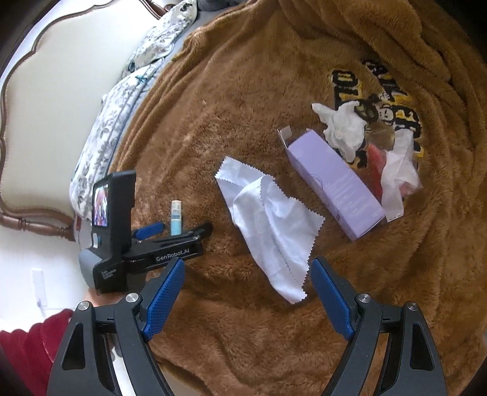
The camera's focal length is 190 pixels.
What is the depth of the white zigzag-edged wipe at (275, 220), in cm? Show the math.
Physical size ~ 7.3 cm
Edges: (245, 241), (302, 202)
Apparent size = sqrt((302 - 245)**2 + (241 - 202)**2) = 69 px
Depth = focal length * physical size / apparent size = 190 * 7.3 / 69 = 20.1 cm
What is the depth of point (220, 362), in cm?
16.6
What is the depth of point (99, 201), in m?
0.154
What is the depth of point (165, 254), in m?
0.168
